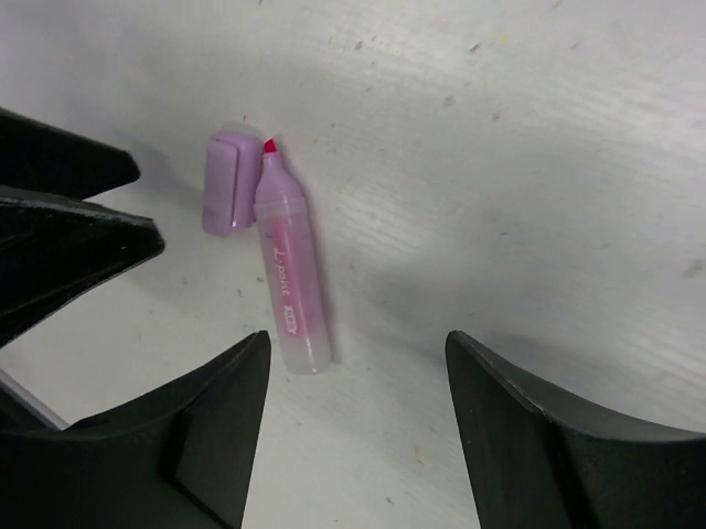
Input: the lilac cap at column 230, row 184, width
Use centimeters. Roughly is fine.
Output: 2 cm
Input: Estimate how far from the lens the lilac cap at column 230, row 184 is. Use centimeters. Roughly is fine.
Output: 18 cm
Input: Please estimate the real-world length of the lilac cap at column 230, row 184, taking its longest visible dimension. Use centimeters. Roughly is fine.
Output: 4 cm
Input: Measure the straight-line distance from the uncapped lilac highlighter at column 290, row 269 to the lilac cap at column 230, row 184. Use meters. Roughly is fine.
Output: 0.04 m
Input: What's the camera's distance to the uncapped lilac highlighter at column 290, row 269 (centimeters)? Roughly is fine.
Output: 18 cm
